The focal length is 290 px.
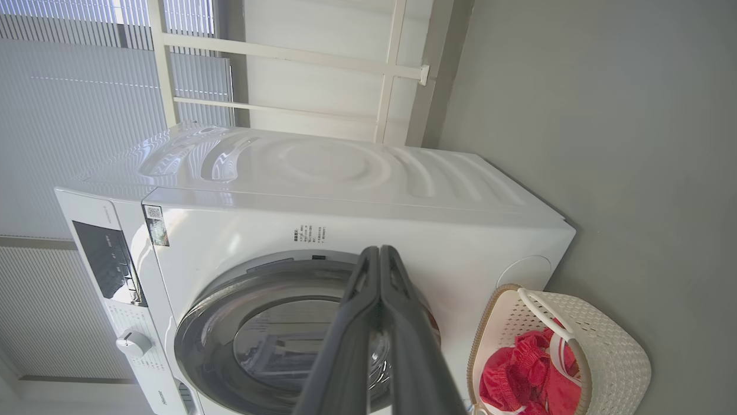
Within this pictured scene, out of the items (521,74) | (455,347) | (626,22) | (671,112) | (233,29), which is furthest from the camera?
(233,29)

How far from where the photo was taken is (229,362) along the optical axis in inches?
19.87

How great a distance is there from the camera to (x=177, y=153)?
52.0 centimetres

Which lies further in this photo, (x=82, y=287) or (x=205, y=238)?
(x=82, y=287)

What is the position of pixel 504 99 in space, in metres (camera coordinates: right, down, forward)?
(0.349, -0.276, 0.731)

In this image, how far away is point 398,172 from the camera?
0.57m

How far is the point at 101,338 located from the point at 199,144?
1814 millimetres

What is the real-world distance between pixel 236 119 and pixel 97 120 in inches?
21.75

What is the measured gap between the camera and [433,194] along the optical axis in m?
0.50

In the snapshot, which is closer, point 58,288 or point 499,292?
point 499,292

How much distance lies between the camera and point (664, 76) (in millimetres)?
359

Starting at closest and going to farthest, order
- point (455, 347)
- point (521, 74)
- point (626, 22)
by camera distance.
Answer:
point (626, 22) < point (455, 347) < point (521, 74)

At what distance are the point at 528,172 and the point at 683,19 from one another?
334mm

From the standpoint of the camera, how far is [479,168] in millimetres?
654

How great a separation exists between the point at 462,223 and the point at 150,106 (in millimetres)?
1272

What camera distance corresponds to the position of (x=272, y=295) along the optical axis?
1.407 feet

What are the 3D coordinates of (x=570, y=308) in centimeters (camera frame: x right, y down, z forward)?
(28.3, 14.2, 39.3)

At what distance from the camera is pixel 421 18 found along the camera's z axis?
1.10 metres

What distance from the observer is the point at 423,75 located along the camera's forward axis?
41.53 inches

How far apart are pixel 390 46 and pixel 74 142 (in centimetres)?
131.9

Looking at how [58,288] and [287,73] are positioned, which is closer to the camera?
[287,73]

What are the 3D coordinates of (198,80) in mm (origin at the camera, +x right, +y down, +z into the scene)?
(-634, -474, 1071)

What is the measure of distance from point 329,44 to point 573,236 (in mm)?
1012
